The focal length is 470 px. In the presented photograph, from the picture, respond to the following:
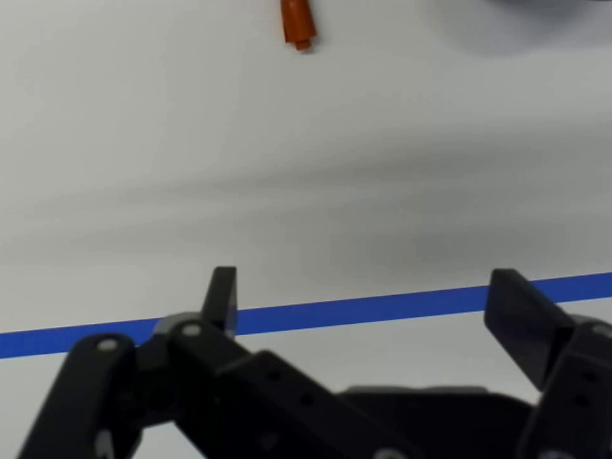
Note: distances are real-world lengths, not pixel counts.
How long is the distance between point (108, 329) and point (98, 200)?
106 millimetres

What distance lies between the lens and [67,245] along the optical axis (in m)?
0.316

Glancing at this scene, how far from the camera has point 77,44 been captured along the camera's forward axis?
0.870ft

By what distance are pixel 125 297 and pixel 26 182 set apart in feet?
0.345

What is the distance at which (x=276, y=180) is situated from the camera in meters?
0.316

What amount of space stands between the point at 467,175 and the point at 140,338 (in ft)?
0.882

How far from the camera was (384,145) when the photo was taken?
316mm

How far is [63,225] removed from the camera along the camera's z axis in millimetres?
310

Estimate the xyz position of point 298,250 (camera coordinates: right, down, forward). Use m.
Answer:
(-0.006, 0.016, 0.341)

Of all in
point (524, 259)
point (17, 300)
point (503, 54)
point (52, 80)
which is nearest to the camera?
point (52, 80)

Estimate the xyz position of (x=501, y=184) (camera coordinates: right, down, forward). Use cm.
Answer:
(13.6, -3.1, 33.9)

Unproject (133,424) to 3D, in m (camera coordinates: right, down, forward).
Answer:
(-0.041, 0.047, 0.109)

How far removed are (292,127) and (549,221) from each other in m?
0.203

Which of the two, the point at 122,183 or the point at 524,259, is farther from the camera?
the point at 524,259

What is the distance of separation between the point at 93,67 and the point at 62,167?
68 millimetres

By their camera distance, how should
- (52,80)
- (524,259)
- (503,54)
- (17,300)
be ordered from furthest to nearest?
(524,259) → (17,300) → (503,54) → (52,80)

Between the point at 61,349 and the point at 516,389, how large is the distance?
377mm

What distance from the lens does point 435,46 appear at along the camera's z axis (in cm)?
29.3

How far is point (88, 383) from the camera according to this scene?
92 mm

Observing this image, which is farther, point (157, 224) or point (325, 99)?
point (157, 224)

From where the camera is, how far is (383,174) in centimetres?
32.5

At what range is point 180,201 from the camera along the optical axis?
31.4cm

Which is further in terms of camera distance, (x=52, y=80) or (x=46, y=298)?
(x=46, y=298)
